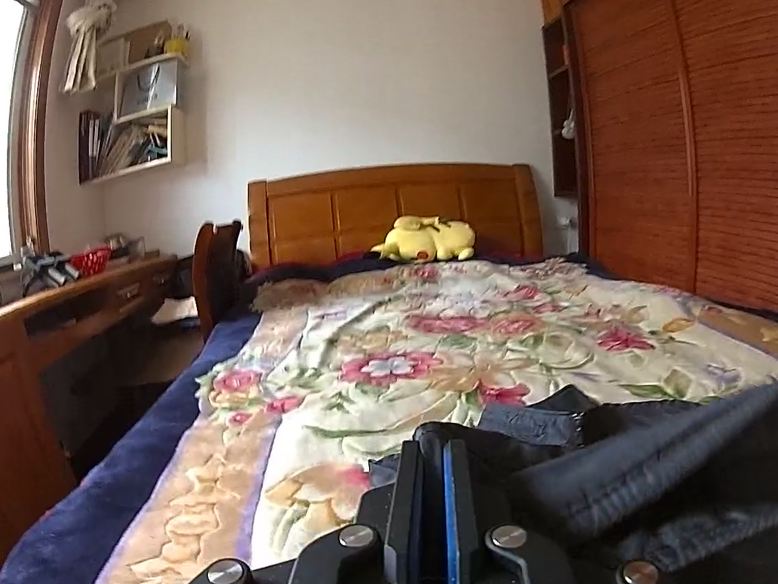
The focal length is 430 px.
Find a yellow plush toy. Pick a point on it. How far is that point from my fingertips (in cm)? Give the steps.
Where the fingertips would meet: at (433, 461), depth ≈ 13.1 cm
Yellow plush toy: at (416, 240), depth ≈ 178.2 cm
Forward = object depth - fingertip depth = 178.2 - 13.1 = 165.1 cm
Right of the fingertips ≈ -7.6 cm
Down from the fingertips ≈ -50.6 cm
Distance = √(forward² + right² + down²) = √(165.1² + (-7.6)² + (-50.6)²) = 172.8 cm
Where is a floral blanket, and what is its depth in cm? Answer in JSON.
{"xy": [343, 364], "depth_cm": 86.9}
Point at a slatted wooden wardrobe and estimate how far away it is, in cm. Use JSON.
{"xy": [737, 156], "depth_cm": 95.3}
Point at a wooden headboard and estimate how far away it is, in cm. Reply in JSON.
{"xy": [316, 218], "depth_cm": 182.7}
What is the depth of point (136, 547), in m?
0.335
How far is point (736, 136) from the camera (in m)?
0.930
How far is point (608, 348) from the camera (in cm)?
85.5
